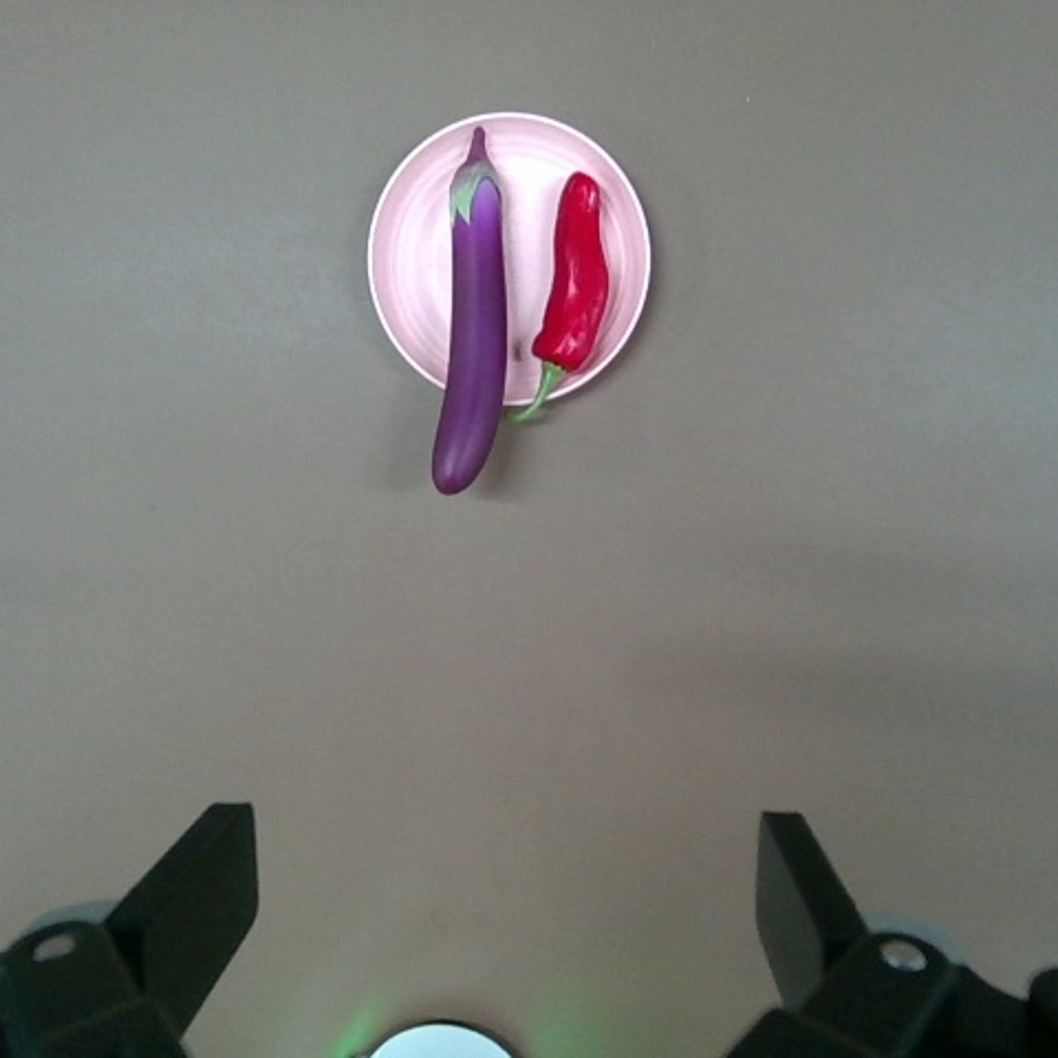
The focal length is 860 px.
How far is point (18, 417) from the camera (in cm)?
65.2
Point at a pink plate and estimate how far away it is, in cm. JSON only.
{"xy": [538, 153], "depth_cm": 60.1}
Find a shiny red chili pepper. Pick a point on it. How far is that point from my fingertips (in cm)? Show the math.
Where the fingertips would meet: at (508, 861), depth ≈ 16.4 cm
Shiny red chili pepper: at (578, 303), depth ≈ 58.0 cm
Forward = object depth − fingertip depth = 58.0 − 16.4 = 41.6 cm
Right of the fingertips ≈ 2.1 cm
Down from the fingertips ≈ -22.2 cm
Straight-line distance = √(forward² + right² + down²) = √(41.6² + 2.1² + (-22.2)²) = 47.2 cm
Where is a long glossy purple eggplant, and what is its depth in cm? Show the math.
Location: (470, 417)
Edge pixels: (465, 487), (486, 155)
Size in the image = √((486 − 465)² + (487 − 155)²) = 333 px
Physical size ≈ 22.9 cm
Depth = focal length × physical size / size in the image = 860 × 22.9 / 333 = 59.1 cm
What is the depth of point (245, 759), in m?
0.692
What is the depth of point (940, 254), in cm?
61.0
